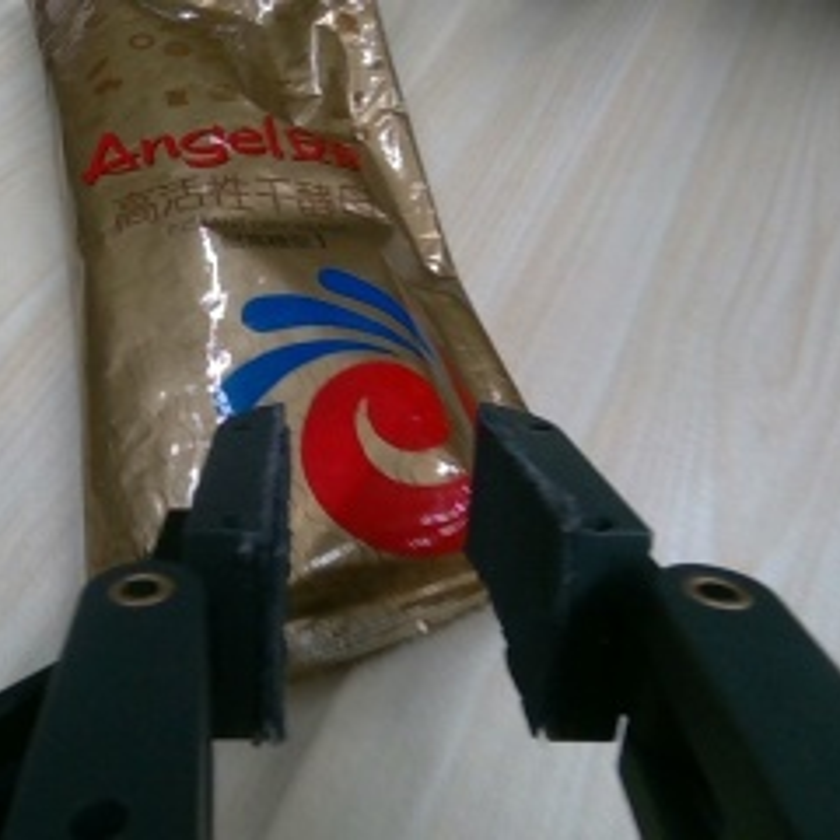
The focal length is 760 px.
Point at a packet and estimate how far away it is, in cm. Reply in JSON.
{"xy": [274, 295], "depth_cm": 14.4}
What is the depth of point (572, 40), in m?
0.234
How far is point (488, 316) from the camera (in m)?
0.180
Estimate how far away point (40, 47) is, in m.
0.193
